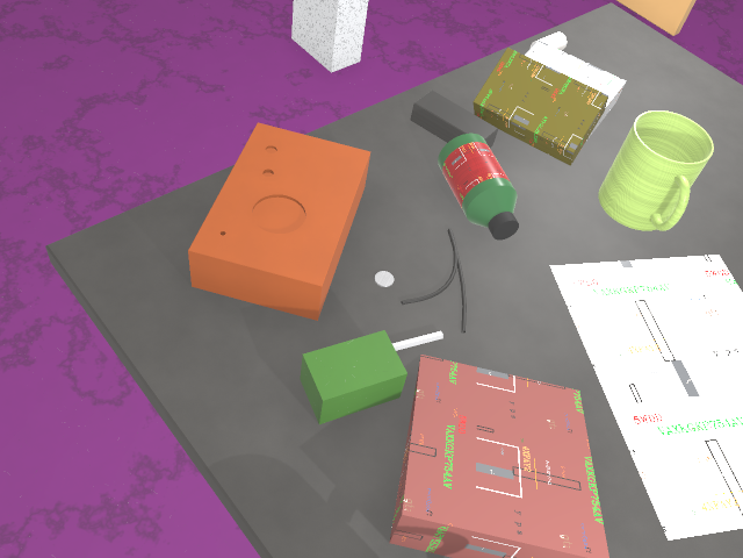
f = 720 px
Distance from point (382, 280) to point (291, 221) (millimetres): 110 mm
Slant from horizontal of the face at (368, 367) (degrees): 0 degrees
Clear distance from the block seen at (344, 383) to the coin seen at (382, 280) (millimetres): 82 mm
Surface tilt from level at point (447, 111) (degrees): 0 degrees
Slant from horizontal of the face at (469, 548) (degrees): 90 degrees
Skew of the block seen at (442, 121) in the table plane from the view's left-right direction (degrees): 39 degrees
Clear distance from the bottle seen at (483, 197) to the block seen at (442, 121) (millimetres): 15 mm
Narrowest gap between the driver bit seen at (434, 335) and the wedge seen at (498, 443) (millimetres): 9 mm
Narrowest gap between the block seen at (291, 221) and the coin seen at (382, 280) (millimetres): 40 mm
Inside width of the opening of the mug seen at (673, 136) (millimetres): 84 mm
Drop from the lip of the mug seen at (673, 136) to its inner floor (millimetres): 100 mm
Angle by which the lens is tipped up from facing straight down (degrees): 39 degrees
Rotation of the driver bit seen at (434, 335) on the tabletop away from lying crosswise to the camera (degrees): 21 degrees
